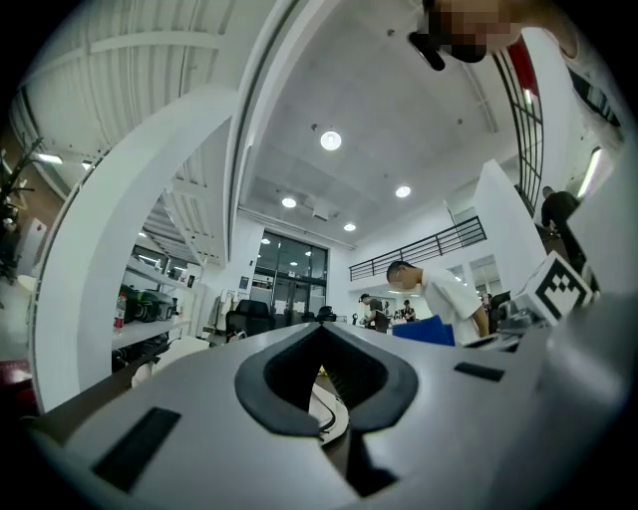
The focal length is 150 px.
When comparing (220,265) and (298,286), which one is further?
(298,286)

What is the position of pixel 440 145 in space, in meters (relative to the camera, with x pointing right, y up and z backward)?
(4.089, 3.515, -3.640)

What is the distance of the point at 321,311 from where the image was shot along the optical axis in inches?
94.02

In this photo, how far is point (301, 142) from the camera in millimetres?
4350

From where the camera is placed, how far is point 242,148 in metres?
1.432

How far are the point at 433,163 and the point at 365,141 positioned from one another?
8.869 ft

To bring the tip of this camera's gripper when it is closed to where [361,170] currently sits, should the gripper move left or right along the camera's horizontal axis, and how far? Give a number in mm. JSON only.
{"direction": "right", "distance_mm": 1562}

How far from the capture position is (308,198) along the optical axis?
619.2 centimetres

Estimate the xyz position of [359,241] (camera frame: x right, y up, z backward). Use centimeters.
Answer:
(223.5, 45.0, -816.9)

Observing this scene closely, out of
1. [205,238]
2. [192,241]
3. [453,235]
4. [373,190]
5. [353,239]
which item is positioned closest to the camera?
[192,241]

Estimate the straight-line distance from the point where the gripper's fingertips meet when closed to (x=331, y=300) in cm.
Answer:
716.3

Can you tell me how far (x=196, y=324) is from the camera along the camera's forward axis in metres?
3.778

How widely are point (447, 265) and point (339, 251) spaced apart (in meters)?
5.154

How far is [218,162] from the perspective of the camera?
1288mm

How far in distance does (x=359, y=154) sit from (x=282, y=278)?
5.698 m

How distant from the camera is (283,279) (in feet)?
20.973

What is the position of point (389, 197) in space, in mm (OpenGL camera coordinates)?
(3036, 2252, -5976)

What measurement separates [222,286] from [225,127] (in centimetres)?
523.2

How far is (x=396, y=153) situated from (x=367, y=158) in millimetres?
1024

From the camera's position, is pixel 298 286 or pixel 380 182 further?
pixel 298 286

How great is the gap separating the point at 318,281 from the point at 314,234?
2.306m

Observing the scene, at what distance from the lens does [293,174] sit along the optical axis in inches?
216.95

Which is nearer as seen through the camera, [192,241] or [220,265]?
[192,241]

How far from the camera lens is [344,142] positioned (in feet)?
13.980

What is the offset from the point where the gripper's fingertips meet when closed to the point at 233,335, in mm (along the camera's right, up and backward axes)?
(-739, -683, -975)

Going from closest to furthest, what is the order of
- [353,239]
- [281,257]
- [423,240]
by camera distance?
[423,240]
[281,257]
[353,239]

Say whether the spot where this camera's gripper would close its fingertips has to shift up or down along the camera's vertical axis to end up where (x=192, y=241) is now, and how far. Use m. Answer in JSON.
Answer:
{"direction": "up", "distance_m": 0.157}
